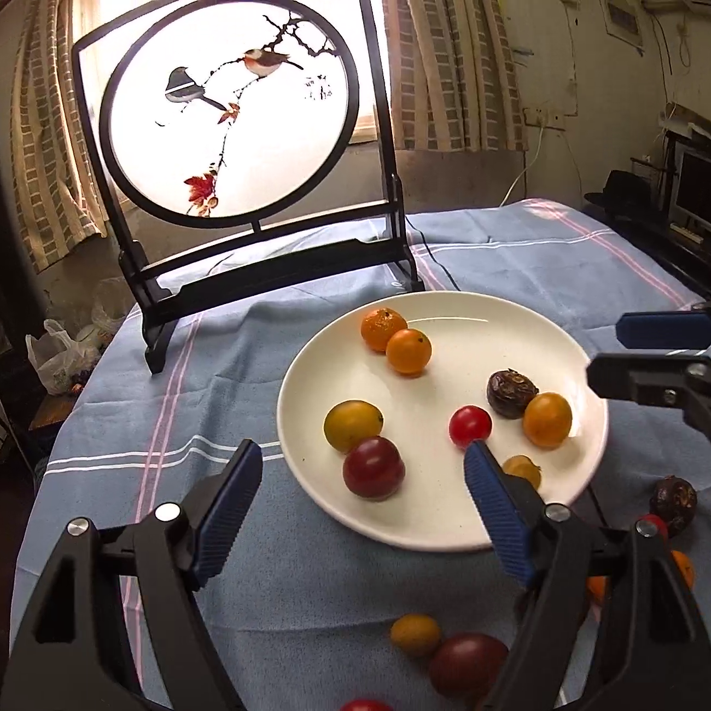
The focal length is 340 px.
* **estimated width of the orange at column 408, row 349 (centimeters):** 4
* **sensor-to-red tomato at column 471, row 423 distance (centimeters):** 21
